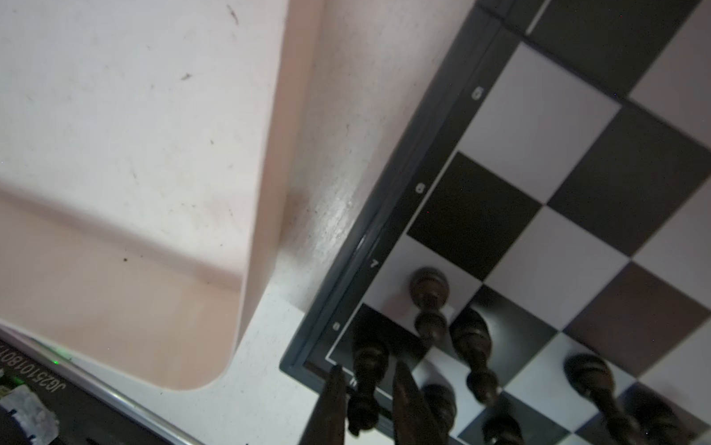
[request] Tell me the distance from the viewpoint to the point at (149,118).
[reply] Around 11.5 centimeters.
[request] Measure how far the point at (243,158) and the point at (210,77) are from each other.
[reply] It comes to 2.8 centimeters.
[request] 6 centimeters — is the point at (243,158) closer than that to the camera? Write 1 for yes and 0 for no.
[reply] 0
